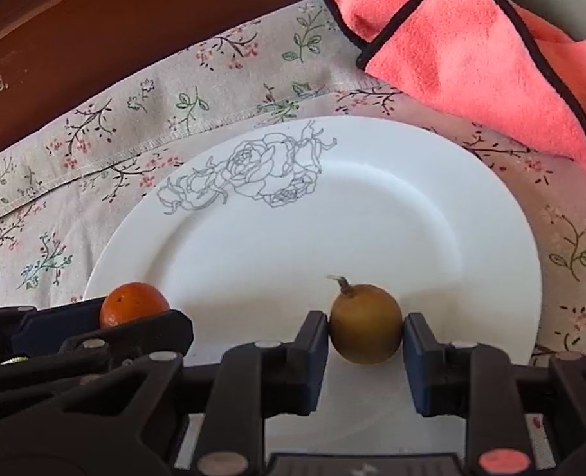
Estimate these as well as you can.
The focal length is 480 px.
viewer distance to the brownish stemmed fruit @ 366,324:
136 mm
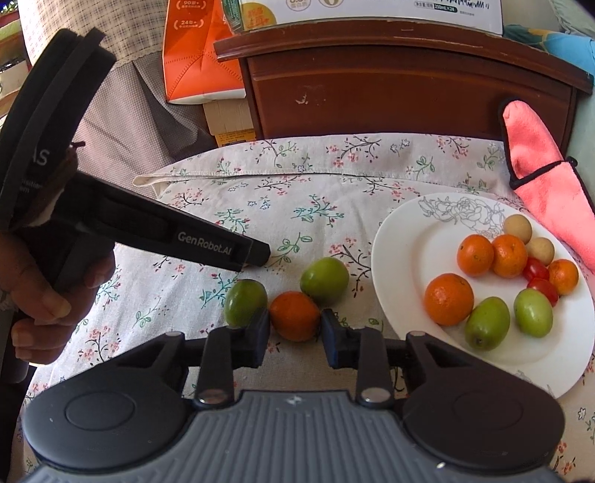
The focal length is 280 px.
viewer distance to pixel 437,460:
35 mm
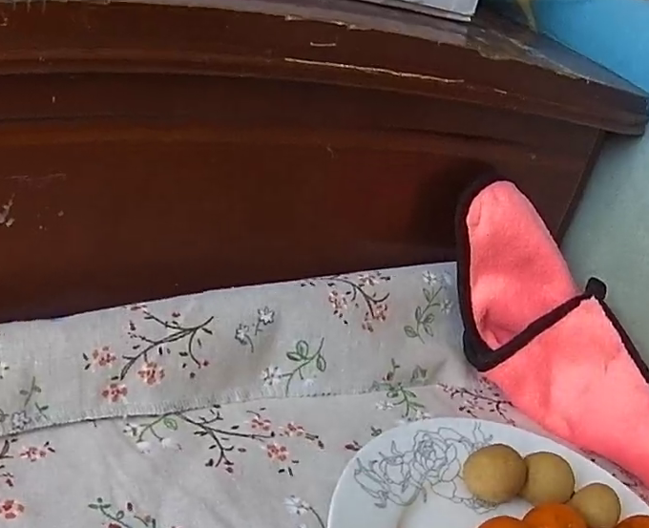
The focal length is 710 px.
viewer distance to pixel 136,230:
315 mm
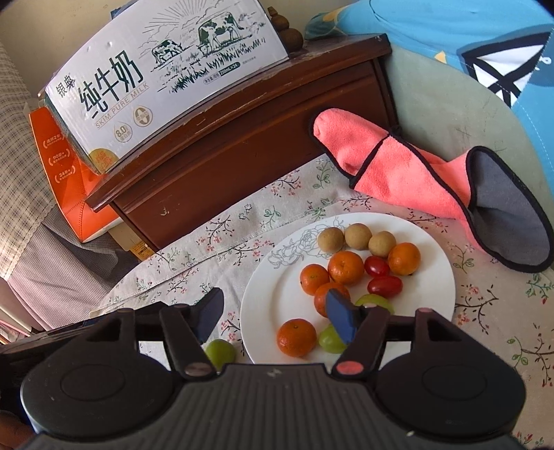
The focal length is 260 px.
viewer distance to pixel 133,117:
310 mm
